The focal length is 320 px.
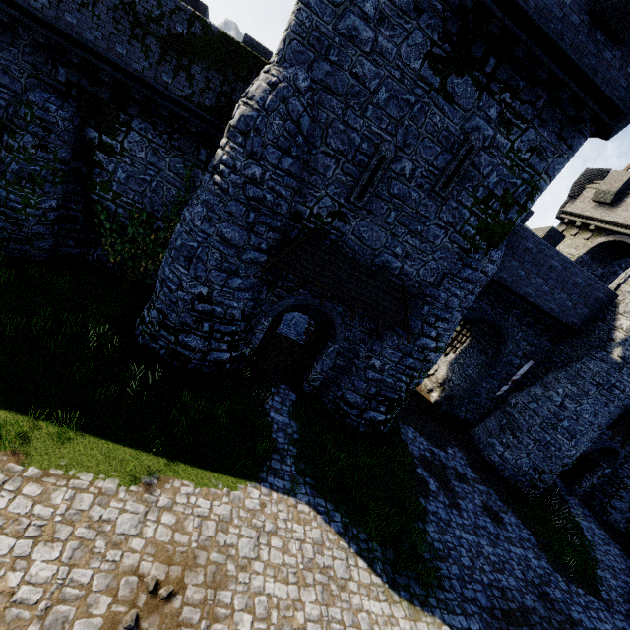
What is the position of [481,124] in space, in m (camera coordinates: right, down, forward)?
(5.23, -5.98, 9.88)

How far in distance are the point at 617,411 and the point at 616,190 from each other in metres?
12.5

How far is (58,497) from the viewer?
655 cm

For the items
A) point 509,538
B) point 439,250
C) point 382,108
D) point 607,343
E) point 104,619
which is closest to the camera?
point 104,619

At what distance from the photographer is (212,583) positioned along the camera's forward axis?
671cm

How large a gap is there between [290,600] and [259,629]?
92 cm

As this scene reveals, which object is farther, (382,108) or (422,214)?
(422,214)

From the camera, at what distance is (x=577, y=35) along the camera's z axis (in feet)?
28.3

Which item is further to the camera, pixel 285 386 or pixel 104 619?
pixel 285 386

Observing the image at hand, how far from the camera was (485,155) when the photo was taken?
10.3 meters

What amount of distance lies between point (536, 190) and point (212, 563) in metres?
14.6

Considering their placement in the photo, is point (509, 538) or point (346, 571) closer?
point (346, 571)

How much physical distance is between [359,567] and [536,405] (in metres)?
14.1

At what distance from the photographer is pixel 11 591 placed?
5.25m

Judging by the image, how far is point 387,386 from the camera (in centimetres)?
1368

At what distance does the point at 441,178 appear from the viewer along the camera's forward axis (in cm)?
1046

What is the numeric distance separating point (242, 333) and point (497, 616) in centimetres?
1249

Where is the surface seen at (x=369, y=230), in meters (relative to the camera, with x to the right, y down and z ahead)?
(1.94, -2.99, 11.19)

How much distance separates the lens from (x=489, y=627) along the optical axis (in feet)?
30.7

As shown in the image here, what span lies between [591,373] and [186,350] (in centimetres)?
1954

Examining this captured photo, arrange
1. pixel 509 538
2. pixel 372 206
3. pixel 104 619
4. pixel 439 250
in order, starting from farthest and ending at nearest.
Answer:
pixel 509 538 → pixel 439 250 → pixel 372 206 → pixel 104 619

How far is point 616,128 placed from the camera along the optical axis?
979 cm

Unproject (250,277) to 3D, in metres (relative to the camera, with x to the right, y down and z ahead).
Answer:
(-2.27, -1.33, 11.09)
